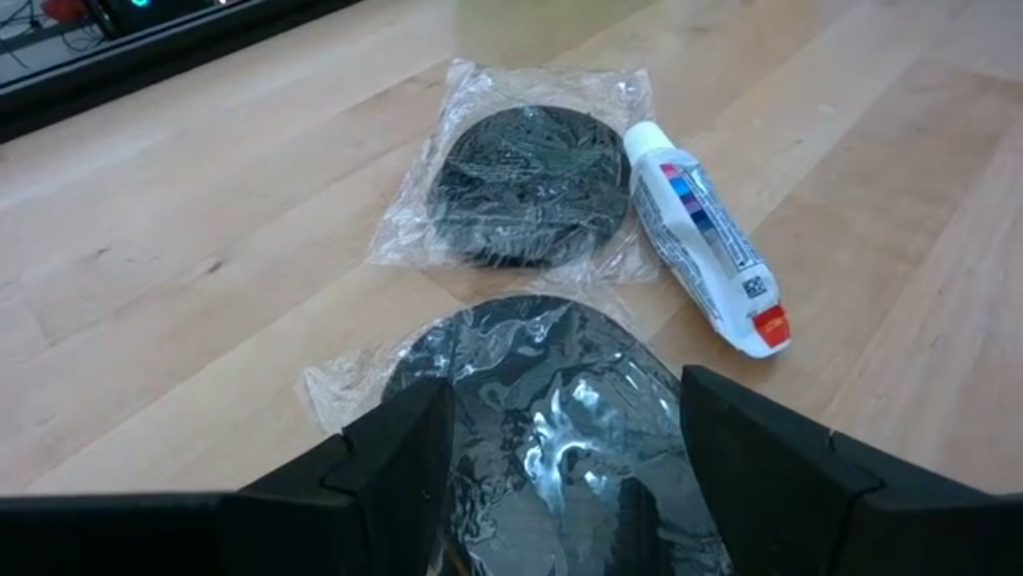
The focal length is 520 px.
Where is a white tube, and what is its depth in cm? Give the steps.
Location: (702, 240)
Edge pixels: (666, 265), (733, 220)
Size in the image = sqrt((733 - 666)^2 + (265 - 220)^2) = 81 px
True size: about 2.2 cm
Distance from the camera = focal length * true size / size in the image = 520 * 2.2 / 81 = 14.1 cm
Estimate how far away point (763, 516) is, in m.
0.076
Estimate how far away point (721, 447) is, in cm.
8.7
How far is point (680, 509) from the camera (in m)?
0.112
